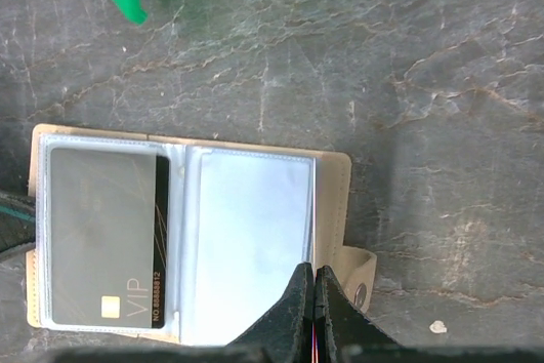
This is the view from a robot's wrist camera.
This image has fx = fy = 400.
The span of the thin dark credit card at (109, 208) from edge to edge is 0.05m.
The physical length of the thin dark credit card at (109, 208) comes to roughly 0.08m.
